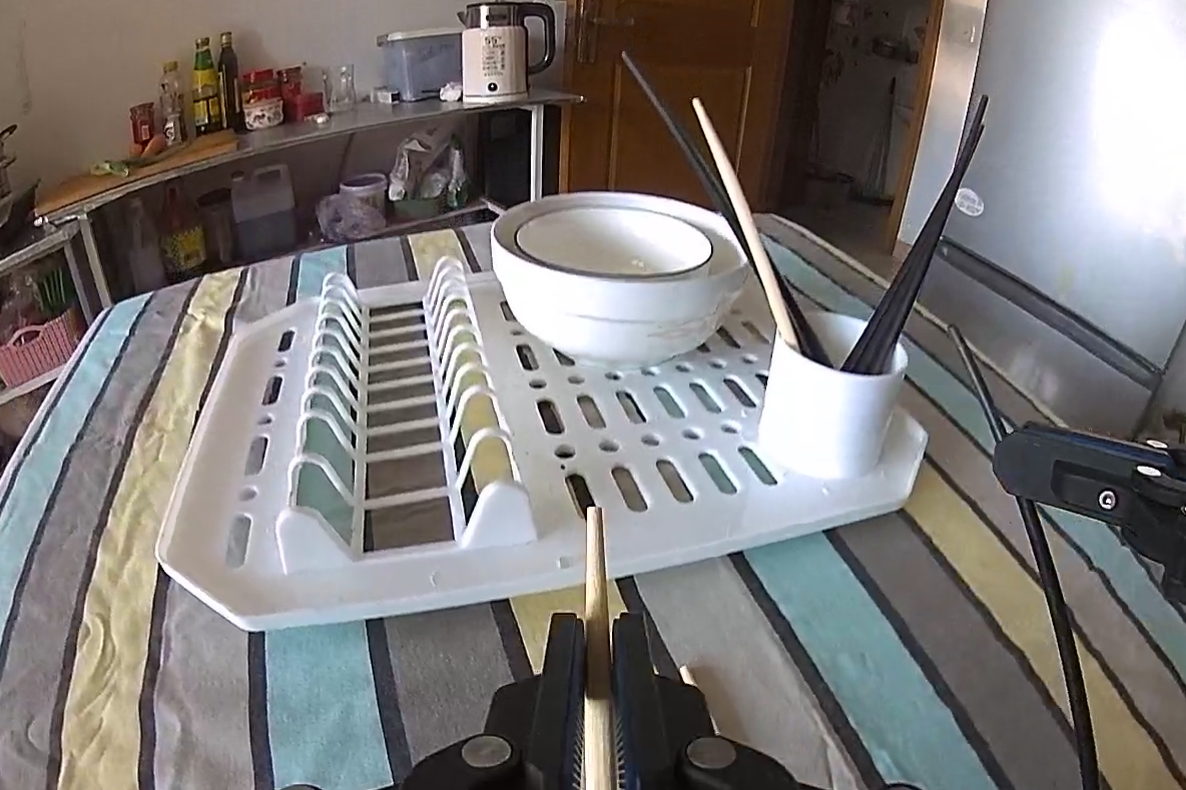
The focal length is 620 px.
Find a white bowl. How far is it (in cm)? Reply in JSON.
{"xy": [661, 296], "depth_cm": 30.0}
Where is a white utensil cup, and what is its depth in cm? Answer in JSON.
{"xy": [822, 419], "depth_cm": 27.5}
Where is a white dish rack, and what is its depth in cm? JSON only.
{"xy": [389, 451], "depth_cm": 30.1}
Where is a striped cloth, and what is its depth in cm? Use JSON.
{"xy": [99, 726], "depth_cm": 17.1}
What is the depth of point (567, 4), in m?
1.17
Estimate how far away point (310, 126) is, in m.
1.06
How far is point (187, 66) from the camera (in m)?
0.99
